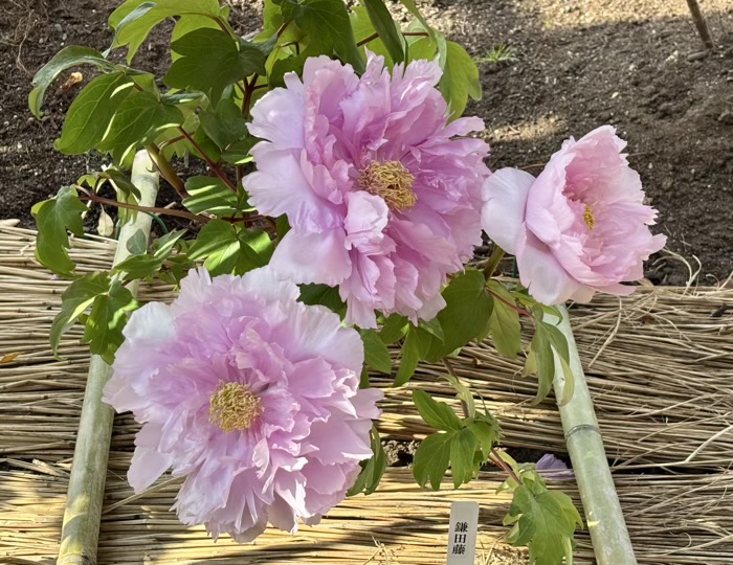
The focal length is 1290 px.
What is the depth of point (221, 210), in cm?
107.1
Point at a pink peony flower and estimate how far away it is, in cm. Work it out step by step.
Location: (244, 402)
Endpoints: (160, 303), (330, 506)
Span in pixels = sqrt((330 - 160)**2 + (506 - 303)**2) = 265 px
Real span ~ 17.4 cm
Depth = focal length * real span / span in pixels = 1290 * 17.4 / 265 = 84.7 cm
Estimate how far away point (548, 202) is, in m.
0.885
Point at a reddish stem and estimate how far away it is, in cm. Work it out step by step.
Location: (140, 208)
Endpoints: (74, 187), (207, 221)
Span in pixels = sqrt((207 - 74)**2 + (221 - 187)**2) = 137 px
Real span ~ 11.8 cm
Depth = focal length * real span / span in pixels = 1290 * 11.8 / 137 = 111.1 cm
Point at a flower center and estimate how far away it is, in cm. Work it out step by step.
Location: (390, 184)
Endpoints: (362, 168), (416, 202)
Span in pixels = sqrt((416 - 362)**2 + (202 - 168)**2) = 64 px
Real span ~ 4.2 cm
Depth = focal length * real span / span in pixels = 1290 * 4.2 / 64 = 84.7 cm
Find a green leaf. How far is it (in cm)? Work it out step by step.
Location: (212, 62)
Endpoints: (171, 66), (264, 57)
Span in pixels = sqrt((264 - 171)**2 + (66 - 57)**2) = 93 px
Real span ~ 7.1 cm
Depth = focal length * real span / span in pixels = 1290 * 7.1 / 93 = 98.5 cm
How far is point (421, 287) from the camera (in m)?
0.877
